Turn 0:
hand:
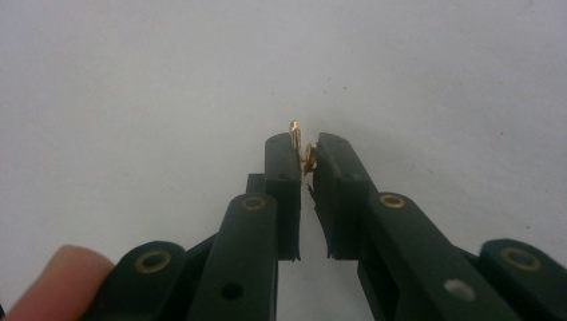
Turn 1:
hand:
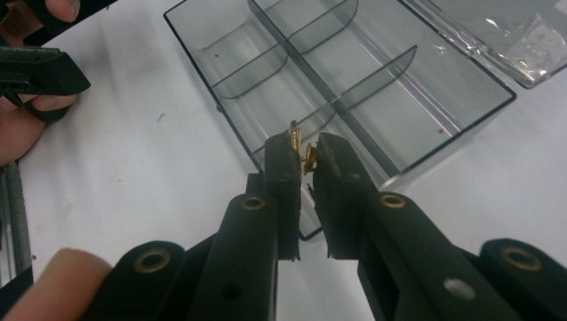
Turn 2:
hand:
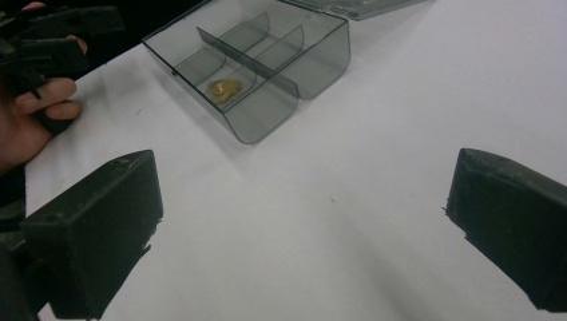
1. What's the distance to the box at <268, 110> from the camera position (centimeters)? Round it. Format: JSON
{"answer_cm": 22}
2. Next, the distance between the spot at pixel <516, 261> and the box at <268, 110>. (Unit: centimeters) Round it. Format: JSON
{"answer_cm": 18}
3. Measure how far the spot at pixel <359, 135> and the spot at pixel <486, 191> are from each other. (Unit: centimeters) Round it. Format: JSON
{"answer_cm": 15}
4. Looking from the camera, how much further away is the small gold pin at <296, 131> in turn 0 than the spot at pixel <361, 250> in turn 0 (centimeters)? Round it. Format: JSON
{"answer_cm": 2}
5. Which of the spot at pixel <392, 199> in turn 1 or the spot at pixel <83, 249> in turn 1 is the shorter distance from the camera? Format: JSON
{"answer": "spot at pixel <392, 199> in turn 1"}
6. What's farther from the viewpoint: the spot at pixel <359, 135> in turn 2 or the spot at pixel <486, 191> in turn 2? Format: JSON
{"answer": "spot at pixel <359, 135> in turn 2"}
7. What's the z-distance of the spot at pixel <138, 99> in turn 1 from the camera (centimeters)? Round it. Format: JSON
{"answer_cm": 24}
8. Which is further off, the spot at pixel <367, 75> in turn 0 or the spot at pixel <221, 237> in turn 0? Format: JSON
{"answer": "spot at pixel <367, 75> in turn 0"}
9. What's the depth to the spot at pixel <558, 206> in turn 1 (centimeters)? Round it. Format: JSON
{"answer_cm": 16}
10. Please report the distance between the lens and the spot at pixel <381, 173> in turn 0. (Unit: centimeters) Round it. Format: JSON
{"answer_cm": 12}
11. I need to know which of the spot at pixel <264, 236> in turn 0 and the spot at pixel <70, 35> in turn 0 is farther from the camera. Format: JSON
{"answer": "spot at pixel <70, 35> in turn 0"}
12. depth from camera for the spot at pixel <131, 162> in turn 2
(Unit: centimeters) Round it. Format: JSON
{"answer_cm": 8}
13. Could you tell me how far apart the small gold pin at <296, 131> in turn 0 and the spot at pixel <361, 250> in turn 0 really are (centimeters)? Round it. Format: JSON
{"answer_cm": 4}
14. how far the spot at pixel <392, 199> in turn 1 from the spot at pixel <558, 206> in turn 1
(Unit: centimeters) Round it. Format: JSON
{"answer_cm": 14}
